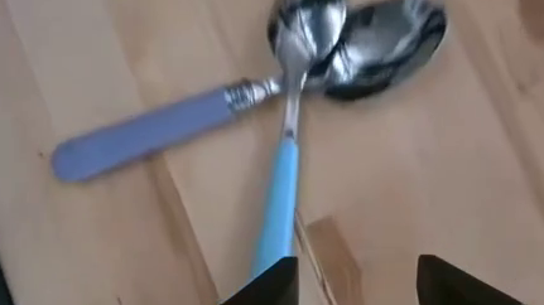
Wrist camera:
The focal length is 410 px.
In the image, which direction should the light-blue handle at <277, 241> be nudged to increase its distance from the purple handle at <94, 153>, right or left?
right
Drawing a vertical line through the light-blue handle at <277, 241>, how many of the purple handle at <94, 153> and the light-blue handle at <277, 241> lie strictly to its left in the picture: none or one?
one
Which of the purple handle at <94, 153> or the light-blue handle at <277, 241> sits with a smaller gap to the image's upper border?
the purple handle
